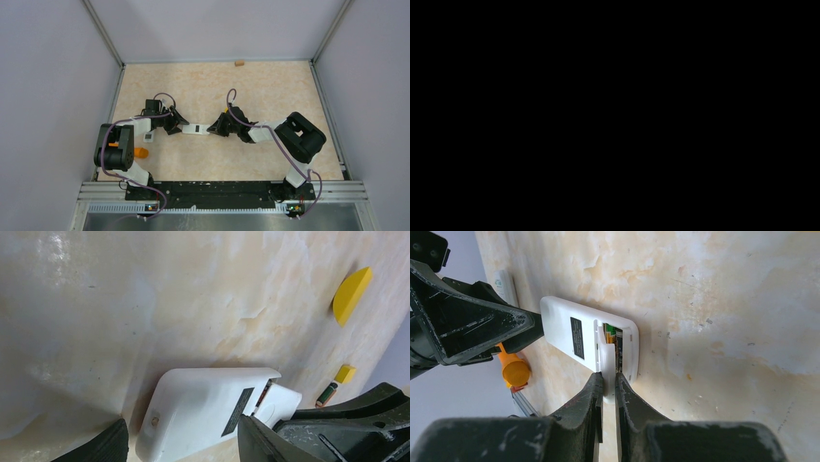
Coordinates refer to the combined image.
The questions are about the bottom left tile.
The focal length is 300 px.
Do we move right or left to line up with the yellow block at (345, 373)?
right
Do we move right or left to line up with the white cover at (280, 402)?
right
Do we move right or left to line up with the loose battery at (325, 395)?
right
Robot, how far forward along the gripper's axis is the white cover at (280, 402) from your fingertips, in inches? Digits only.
2.2
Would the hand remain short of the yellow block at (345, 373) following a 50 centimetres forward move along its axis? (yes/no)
No.
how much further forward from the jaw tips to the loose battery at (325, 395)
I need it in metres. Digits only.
0.186
